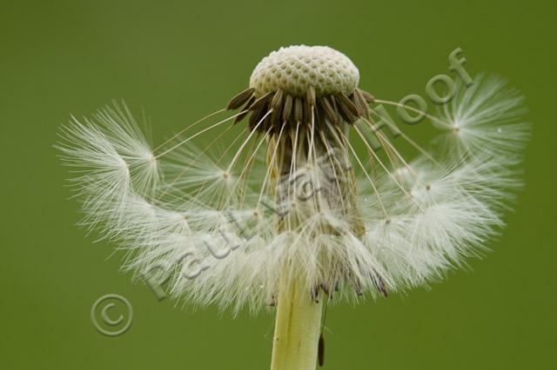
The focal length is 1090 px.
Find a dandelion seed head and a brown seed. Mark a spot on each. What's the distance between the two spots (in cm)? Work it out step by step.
Dandelion seed head: pixel (298, 188), depth ≈ 10.3 cm
Brown seed: pixel (277, 109), depth ≈ 10.3 cm
Gap across the image ≈ 0.8 cm
Depth gap = 10.3 − 10.3 = 0.0 cm
Total distance = √(gap across the image² + depth gap²) = √(0.8² + 0.0²) = 0.8 cm
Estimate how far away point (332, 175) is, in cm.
10.4
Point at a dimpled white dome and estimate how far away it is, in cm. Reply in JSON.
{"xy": [305, 71], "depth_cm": 10.2}
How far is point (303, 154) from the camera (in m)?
0.105
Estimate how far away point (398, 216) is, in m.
0.107
